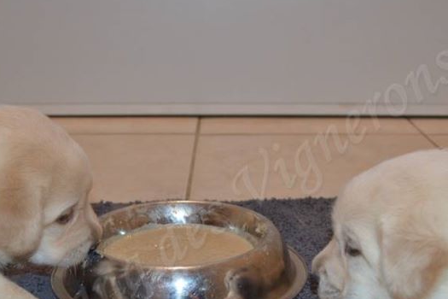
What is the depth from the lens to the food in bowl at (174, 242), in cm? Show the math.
Edges: (99, 245), (253, 245)
Actual span across the view ≈ 15.3 cm
Span in the image = 253 - 99 = 154 px
Focal length ≈ 900 px
Depth = focal length * actual span / span in the image = 900 * 15.3 / 154 = 89.4 cm
